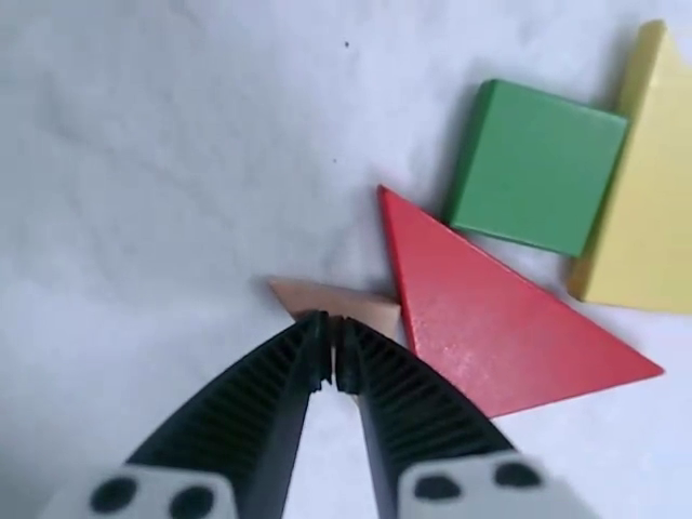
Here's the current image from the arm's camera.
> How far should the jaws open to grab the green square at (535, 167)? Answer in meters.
~0.036 meters
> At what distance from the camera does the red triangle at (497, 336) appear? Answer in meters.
~0.127 meters
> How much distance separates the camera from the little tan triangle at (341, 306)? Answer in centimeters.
~12.4 centimeters
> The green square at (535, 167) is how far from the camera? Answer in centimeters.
~11.4 centimeters
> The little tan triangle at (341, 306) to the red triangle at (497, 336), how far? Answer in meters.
~0.041 meters
